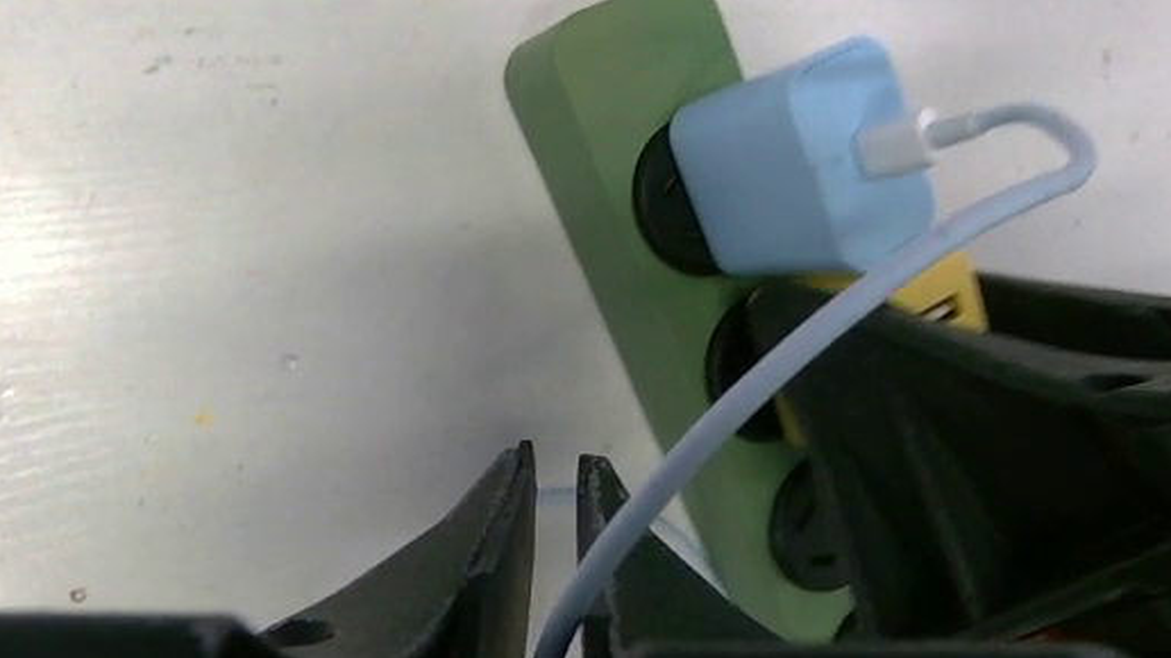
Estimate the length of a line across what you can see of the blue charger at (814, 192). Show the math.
True span: about 4.0 cm
Endpoints: (769, 75), (844, 270)
Span in pixels = sqrt((844 - 769)^2 + (270 - 75)^2) = 209 px
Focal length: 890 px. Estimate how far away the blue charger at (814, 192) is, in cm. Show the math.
Distance = focal length * true span / span in pixels = 890 * 4.0 / 209 = 17.0 cm
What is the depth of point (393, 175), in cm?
20.4
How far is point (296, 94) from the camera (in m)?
0.194
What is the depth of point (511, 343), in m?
0.219
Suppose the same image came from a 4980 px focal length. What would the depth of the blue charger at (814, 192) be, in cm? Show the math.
Distance = focal length * true span / span in pixels = 4980 * 4.0 / 209 = 95.3 cm
